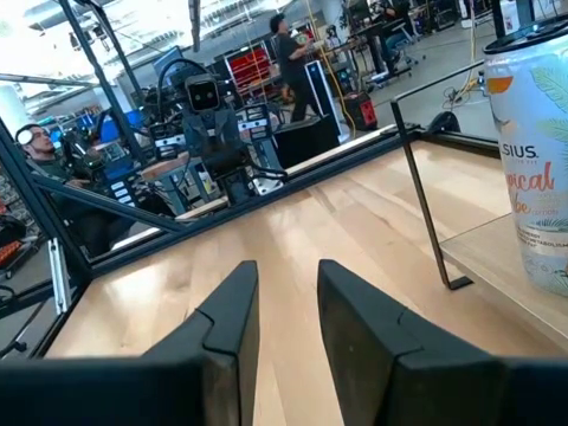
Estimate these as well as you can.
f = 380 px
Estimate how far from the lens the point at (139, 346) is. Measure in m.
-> 0.5m.
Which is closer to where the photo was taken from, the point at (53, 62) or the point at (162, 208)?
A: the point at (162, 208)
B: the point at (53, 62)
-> A
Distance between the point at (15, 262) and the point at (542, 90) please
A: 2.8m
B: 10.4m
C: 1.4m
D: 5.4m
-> D
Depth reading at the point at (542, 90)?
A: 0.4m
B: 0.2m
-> B
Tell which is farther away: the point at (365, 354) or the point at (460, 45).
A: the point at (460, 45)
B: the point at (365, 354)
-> A
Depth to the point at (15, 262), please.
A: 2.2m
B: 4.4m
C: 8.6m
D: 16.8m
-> B
